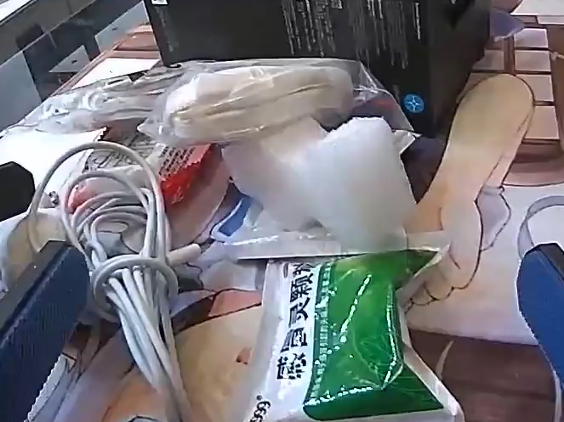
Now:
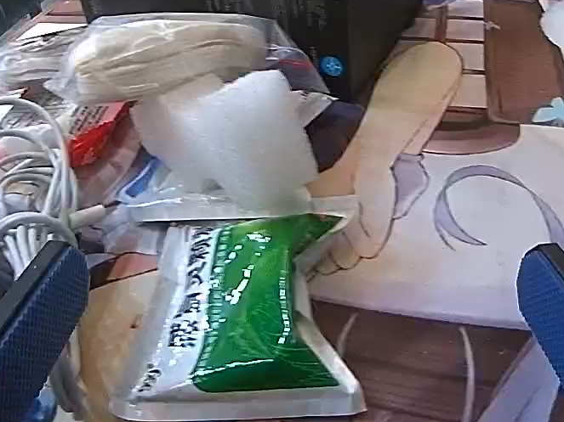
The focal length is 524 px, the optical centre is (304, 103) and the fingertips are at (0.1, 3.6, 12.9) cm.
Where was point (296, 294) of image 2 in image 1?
[399, 325]
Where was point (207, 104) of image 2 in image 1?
[311, 149]
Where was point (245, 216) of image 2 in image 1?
[346, 253]
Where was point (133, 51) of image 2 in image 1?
[234, 98]
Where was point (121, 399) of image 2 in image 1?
out of view
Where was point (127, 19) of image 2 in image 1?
[223, 66]
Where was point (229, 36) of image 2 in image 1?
[321, 79]
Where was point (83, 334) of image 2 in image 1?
[184, 367]
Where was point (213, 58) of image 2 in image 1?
[309, 102]
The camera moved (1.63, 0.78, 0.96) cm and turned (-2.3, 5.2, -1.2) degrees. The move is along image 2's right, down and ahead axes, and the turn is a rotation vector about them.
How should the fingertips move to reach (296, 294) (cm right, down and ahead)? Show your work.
Match in image 1: (399, 325)
Lens distortion: too large to triangulate
Estimated depth ≈ 13.9 cm
Right of the camera ≈ -0.2 cm
Down from the camera ≈ 5.3 cm
From the fingertips = (right, down, depth) - fingertips = (-0.2, 5.3, 13.9) - (0.1, 3.6, 12.9) = (-0.3, 1.7, 1.0) cm
Between the fingers? no
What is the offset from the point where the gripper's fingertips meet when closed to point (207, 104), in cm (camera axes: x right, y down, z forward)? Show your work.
Match in image 1: (311, 149)
Lens distortion: small
Without the rotation = (311, 149) rotated by (2.3, -5.2, 1.2) degrees = (263, 128)
Parallax in x = 263 - 207 = 56 px
Pixels from centre = 263 - 304 = -41 px
Depth = (focal length · move right - pixels from centre · move ahead) / parallax = (524 · 1.63 - (-41) · 0.96) / 56 = (854.12 - (-39.36)) / 56 = 893.48 / 56 = 16.0 cm
Right of the camera = (x - centre x) · depth / focal length = (207 - 304) · 16.0 / 524 = -3.0 cm
Down from the camera = (y - centre y) · depth / focal length = (104 - 103) · 16.0 / 524 = 0.0 cm
From the fingertips = (right, down, depth) - fingertips = (-3.0, 0.0, 16.0) - (0.1, 3.6, 12.9) = (-3.1, -3.6, 3.1) cm
Between the fingers? no
